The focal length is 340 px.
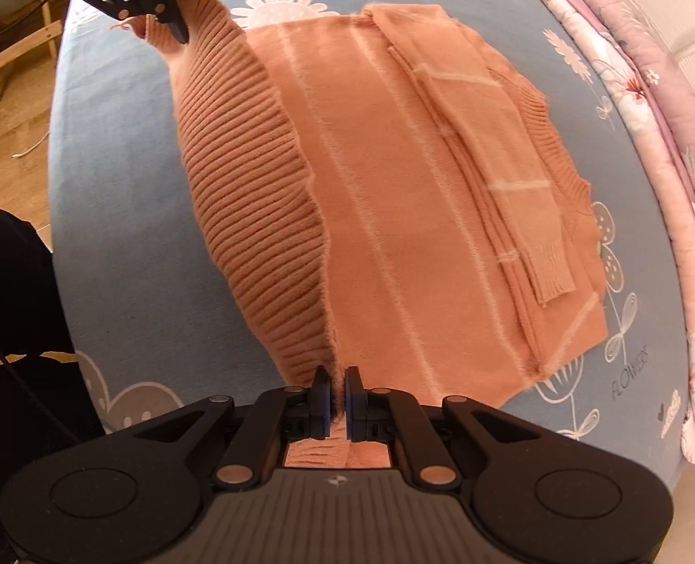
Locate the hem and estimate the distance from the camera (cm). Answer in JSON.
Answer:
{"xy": [256, 200], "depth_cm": 13.5}

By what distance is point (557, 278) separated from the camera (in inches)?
12.40

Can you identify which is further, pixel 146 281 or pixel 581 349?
pixel 581 349

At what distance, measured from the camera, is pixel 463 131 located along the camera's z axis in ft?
1.005

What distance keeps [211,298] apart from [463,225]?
0.229 meters

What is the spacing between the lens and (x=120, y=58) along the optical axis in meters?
0.252

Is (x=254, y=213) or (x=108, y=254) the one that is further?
(x=108, y=254)

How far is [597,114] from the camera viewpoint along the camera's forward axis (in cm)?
47.5

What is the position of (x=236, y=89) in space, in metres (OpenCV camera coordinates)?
(-0.048, -0.086, 0.130)

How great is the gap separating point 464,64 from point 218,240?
0.359m

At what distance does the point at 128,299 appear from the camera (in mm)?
230

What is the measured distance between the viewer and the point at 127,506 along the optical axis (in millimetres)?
40

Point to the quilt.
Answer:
(662, 116)

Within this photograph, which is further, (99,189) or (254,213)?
(99,189)

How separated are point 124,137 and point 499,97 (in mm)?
396

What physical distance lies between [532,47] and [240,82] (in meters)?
0.599

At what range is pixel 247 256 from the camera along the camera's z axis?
0.137 m

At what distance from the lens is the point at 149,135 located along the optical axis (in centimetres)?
25.1

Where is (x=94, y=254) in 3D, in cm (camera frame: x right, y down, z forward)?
(-20.6, -2.5, 22.7)

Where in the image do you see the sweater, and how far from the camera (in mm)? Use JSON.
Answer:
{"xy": [418, 186], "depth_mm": 302}
